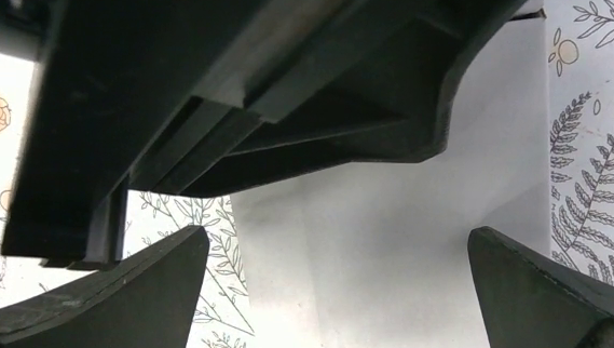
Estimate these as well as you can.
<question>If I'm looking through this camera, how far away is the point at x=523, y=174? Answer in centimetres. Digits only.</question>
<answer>14.1</answer>
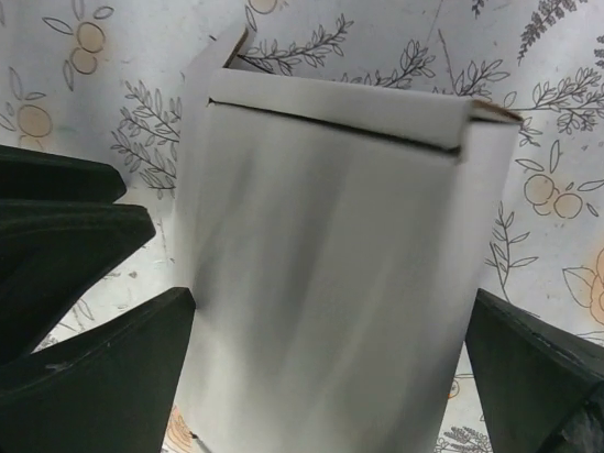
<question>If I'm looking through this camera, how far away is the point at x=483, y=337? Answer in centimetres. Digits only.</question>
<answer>12.6</answer>
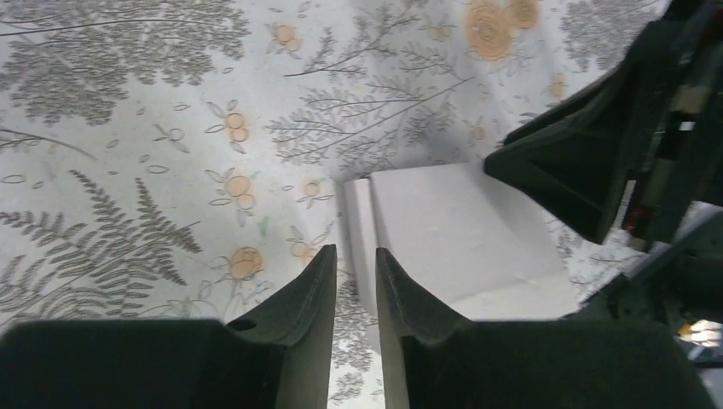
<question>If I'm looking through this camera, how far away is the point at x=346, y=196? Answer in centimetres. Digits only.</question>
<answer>22.6</answer>
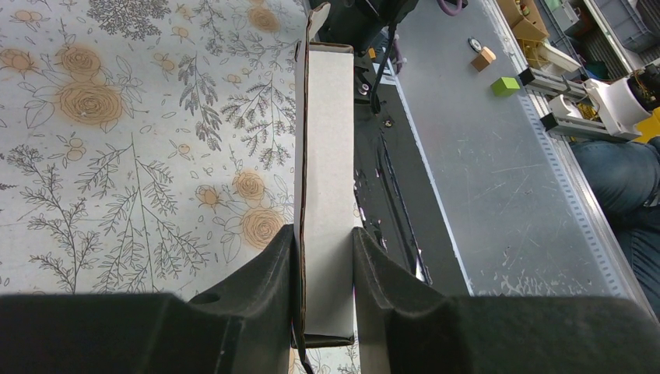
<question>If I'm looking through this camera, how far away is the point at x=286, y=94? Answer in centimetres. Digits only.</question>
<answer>37.4</answer>
